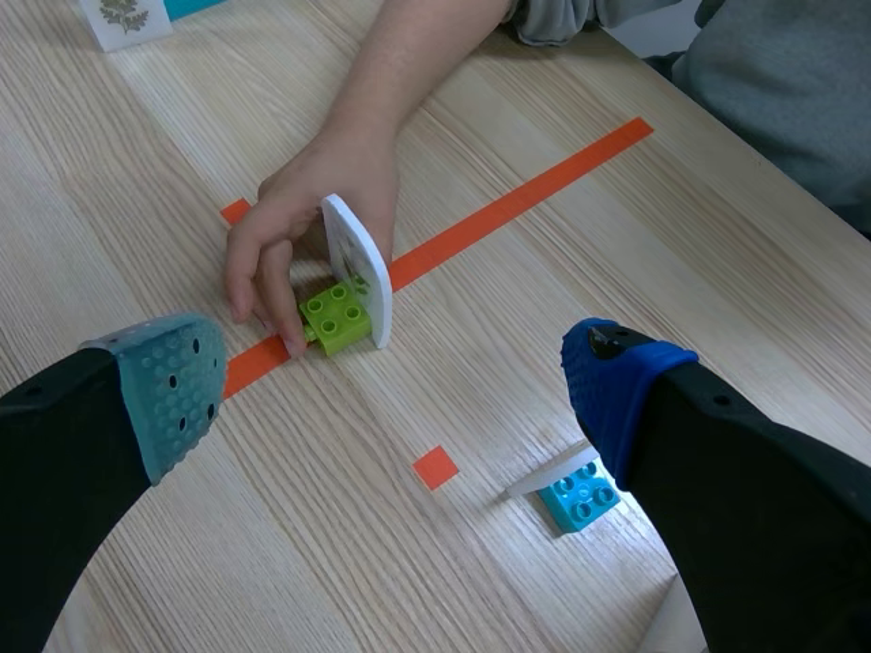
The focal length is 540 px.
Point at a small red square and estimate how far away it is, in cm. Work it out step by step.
Location: (433, 468)
Edge pixels: (422, 478), (449, 457)
Apparent span = √((449 - 422)² + (478 - 457)²) = 34 px
Real span ≈ 2.0 cm
Depth = focal length · real span / apparent span = 540 · 2.0 / 34 = 31.8 cm
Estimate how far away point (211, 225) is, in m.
0.36
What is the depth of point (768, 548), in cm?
7.0
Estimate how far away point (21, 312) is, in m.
0.32
